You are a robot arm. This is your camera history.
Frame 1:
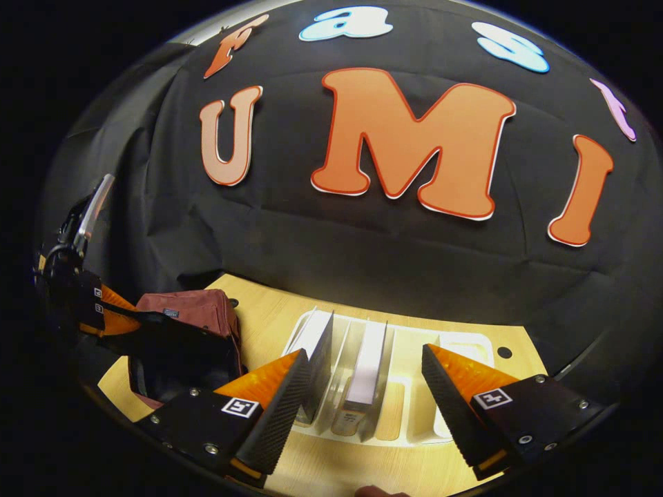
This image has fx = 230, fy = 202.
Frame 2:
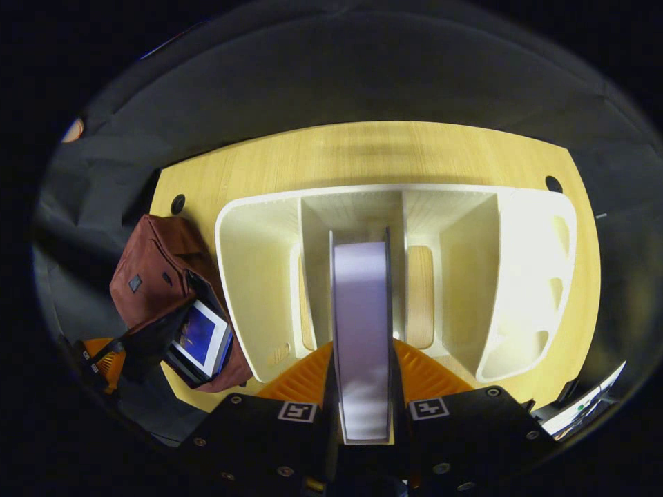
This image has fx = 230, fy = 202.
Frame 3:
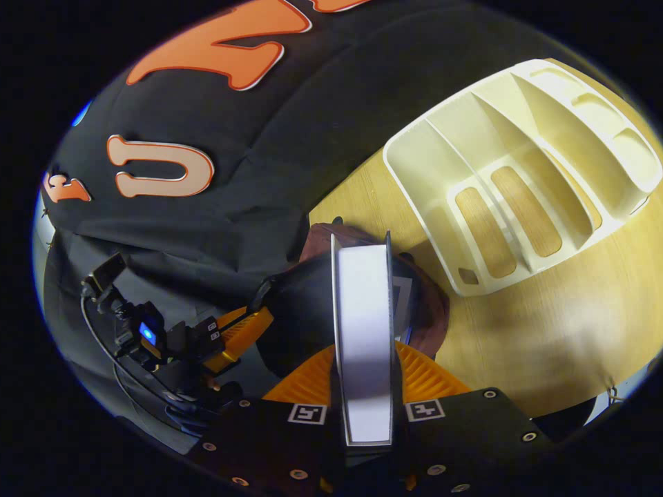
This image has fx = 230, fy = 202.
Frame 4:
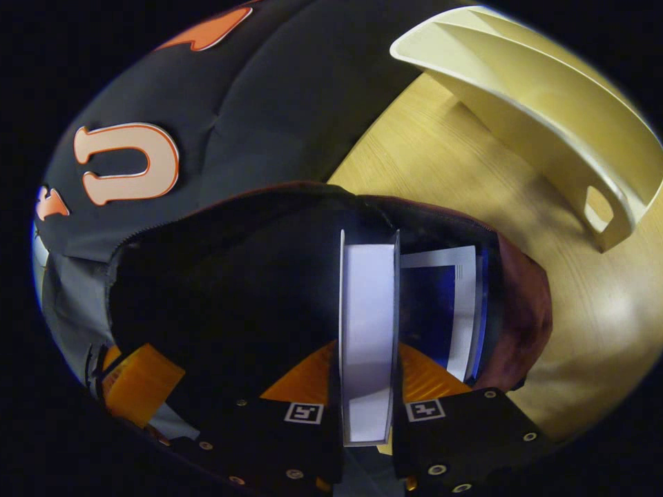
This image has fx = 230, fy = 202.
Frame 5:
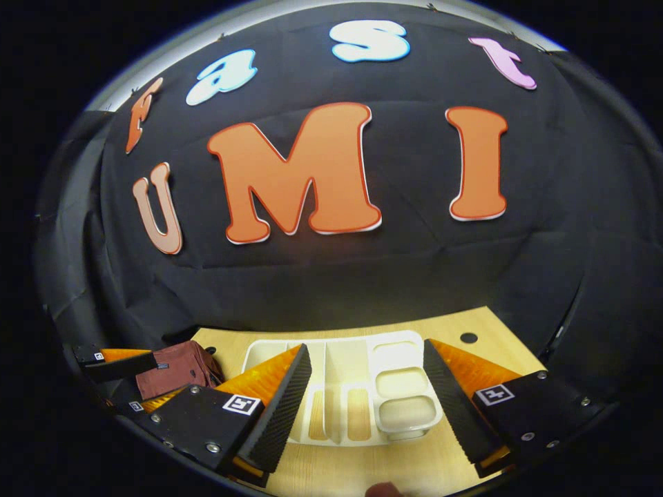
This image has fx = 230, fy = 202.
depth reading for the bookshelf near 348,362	16 in.
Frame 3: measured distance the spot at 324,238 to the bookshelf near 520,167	17 in.
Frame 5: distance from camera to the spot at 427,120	13 in.
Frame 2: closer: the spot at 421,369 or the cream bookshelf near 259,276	The spot at 421,369.
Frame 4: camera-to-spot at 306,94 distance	12 in.
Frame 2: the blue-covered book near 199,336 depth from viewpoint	13 in.
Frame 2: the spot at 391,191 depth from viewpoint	6 in.
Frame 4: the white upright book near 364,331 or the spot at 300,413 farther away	The white upright book near 364,331.
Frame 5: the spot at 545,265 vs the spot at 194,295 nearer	The spot at 545,265.
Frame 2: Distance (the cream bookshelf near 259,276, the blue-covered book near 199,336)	9 in.
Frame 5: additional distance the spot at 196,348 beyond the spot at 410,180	4 in.
